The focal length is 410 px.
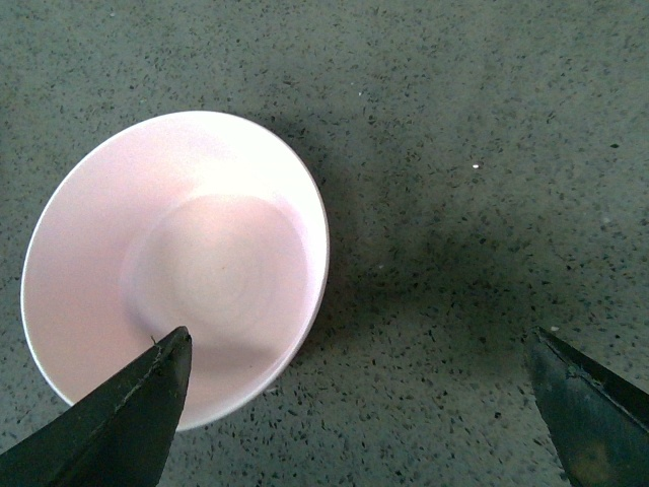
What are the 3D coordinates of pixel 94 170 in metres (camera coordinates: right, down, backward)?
(-0.094, -0.032, -0.164)

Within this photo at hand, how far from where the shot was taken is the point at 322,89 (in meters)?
0.20

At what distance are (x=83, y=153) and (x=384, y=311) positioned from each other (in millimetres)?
181

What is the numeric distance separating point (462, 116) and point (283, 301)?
119 mm

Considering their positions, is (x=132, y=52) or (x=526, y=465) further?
(x=132, y=52)

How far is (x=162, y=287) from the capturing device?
18.3 cm

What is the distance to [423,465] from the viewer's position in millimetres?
150

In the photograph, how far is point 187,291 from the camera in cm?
18.2

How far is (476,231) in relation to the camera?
17.1 centimetres

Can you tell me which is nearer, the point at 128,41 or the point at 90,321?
the point at 90,321

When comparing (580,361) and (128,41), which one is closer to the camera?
(580,361)

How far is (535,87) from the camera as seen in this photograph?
187 millimetres

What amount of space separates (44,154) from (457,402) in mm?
243

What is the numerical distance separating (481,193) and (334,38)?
0.376 ft

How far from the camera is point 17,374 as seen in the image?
0.18 metres

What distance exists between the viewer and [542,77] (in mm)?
188

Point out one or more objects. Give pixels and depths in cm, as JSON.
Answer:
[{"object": "bowl", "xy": [173, 259], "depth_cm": 18.7}]

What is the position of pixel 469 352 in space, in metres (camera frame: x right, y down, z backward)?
(0.057, 0.041, -0.158)
